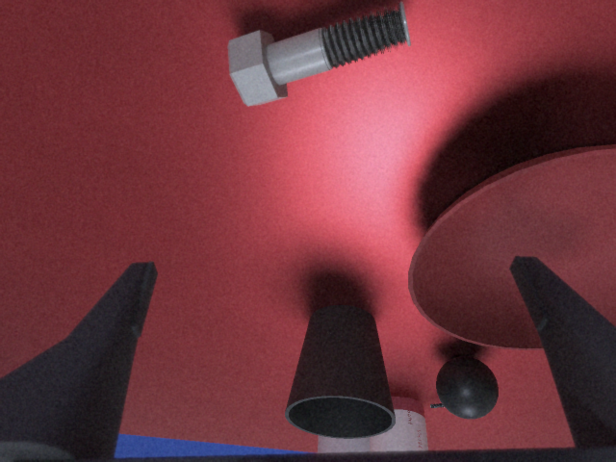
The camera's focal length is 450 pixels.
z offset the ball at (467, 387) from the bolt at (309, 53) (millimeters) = 198
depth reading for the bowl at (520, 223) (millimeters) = 301
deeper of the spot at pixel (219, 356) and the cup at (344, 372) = spot at pixel (219, 356)
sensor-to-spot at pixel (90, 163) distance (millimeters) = 296
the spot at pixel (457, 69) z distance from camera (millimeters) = 231
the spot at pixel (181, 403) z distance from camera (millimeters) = 590
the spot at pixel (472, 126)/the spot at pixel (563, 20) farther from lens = spot at pixel (472, 126)
